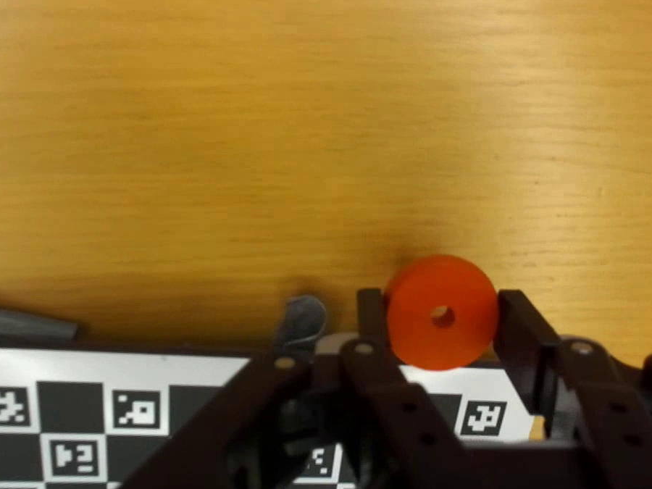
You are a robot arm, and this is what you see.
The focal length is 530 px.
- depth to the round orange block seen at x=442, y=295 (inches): 6.3
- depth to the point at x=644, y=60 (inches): 7.1
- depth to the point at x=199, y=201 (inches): 7.0
